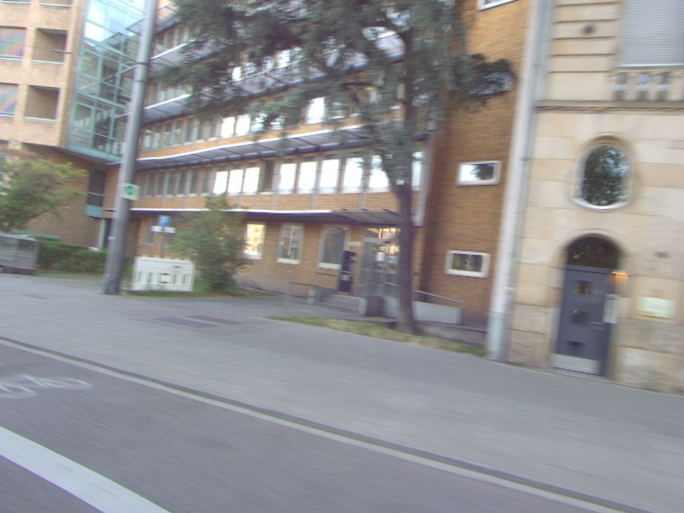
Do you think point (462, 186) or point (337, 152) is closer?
point (337, 152)

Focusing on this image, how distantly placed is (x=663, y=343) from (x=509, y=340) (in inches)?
116

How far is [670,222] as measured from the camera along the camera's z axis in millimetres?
9319

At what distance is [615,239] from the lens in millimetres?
9706

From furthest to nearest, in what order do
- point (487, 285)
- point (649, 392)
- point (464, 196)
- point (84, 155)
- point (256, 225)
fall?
1. point (84, 155)
2. point (256, 225)
3. point (464, 196)
4. point (487, 285)
5. point (649, 392)

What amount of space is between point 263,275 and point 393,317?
992 cm

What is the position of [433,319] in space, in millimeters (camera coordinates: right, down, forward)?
(2872, 1899, 15388)

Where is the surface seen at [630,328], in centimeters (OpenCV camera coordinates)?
(573, 138, 939)

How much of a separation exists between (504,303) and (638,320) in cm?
267

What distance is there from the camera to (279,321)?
12.7 metres

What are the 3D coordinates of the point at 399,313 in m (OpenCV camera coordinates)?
(1.59, 1.50, 13.50)

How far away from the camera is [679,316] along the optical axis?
9176 millimetres

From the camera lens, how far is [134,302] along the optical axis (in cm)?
1342

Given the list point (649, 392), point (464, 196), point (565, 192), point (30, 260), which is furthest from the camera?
point (30, 260)

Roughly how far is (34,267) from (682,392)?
70.6ft

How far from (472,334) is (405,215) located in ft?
11.6

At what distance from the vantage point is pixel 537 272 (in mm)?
10285

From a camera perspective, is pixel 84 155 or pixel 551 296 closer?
pixel 551 296

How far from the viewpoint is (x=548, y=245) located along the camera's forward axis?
33.6 feet

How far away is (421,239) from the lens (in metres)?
17.9

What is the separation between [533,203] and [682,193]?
9.27ft

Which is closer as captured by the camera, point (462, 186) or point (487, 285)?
point (487, 285)

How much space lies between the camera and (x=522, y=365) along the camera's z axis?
1016cm
